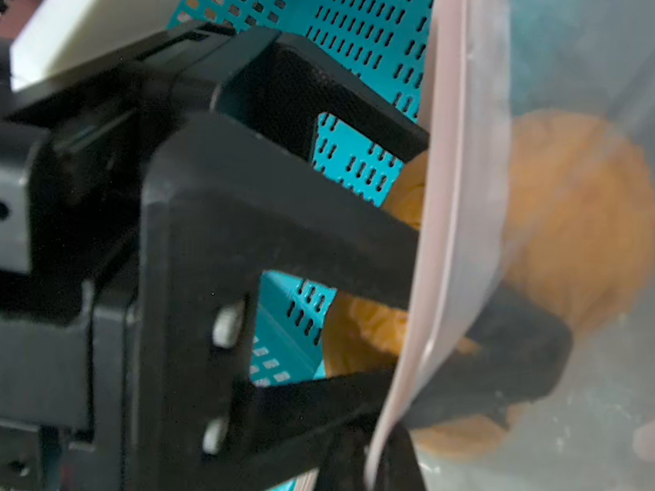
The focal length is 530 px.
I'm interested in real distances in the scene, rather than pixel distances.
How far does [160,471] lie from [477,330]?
5.8 cm

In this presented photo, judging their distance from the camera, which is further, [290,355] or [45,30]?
[290,355]

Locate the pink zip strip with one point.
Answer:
(449,95)

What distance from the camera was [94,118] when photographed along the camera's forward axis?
0.291 feet

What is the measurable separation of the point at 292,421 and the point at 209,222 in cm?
4.5

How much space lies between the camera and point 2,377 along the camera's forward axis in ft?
0.291

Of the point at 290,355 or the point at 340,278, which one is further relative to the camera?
the point at 290,355

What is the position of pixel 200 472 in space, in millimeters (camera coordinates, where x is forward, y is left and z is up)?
(97, 21, -34)

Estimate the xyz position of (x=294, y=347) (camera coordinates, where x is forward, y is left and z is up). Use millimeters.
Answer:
(328, 18, -53)

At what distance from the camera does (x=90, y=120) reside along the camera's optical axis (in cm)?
8.8

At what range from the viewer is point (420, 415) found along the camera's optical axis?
0.316 feet

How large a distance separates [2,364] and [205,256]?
36mm

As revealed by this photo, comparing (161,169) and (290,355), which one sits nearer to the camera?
(161,169)

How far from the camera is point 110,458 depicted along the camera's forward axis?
9.3 cm

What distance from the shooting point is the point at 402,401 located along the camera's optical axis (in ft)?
0.292

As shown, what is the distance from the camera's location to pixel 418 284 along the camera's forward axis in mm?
88

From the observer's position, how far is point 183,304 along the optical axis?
81mm
